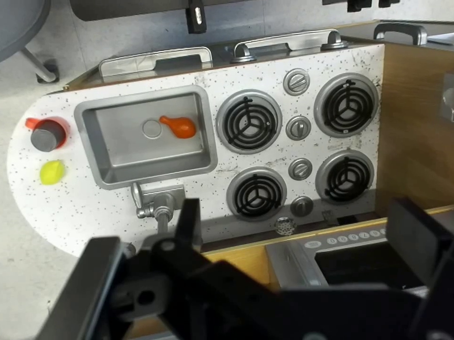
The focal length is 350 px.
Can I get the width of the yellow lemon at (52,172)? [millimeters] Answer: Maybe 49 millimeters.
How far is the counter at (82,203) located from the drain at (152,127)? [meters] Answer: Best guess: 0.22 meters.
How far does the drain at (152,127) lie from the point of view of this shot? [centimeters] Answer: About 74 centimeters.
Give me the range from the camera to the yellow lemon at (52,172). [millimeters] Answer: Around 693 millimeters.
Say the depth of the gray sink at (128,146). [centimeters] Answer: About 76 centimeters from the camera.
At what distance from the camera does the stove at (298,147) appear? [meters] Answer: The camera is 0.71 meters from the stove at (298,147).
